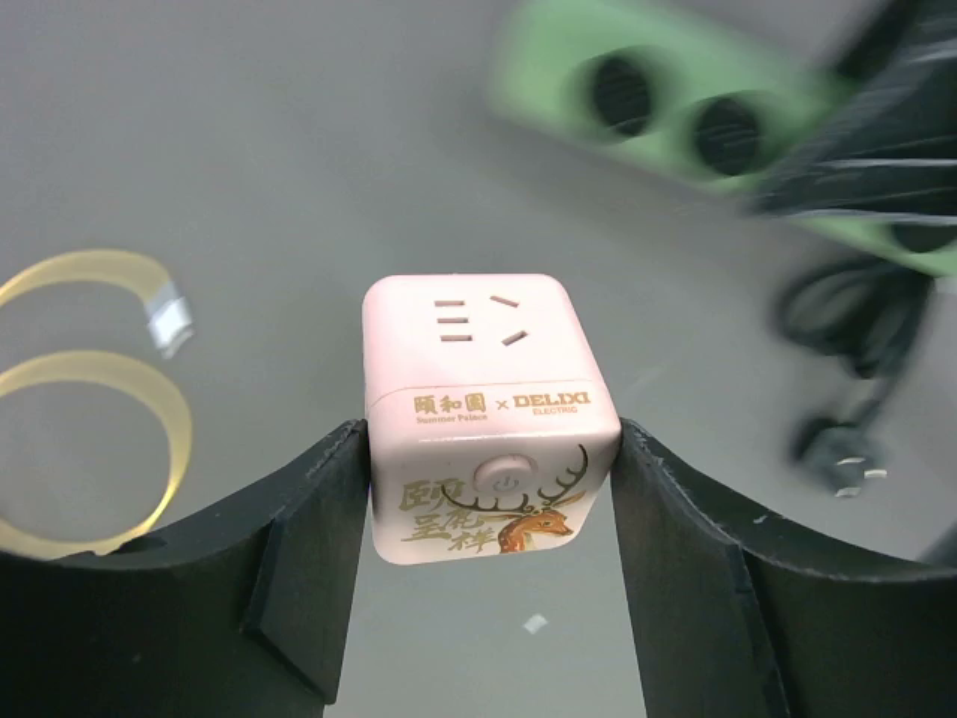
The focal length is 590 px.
Does the pink charger seen at [494, 418] measure less than 1.4 inches from side to side?
Answer: no
Let me know the depth of the green socket strip seen at [693, 60]. In inches, please.
Answer: 8.6 inches
Using depth, how far is the green socket strip seen at [693, 60] from the pink charger seen at [494, 418]? In inches, please.
Answer: 7.0 inches
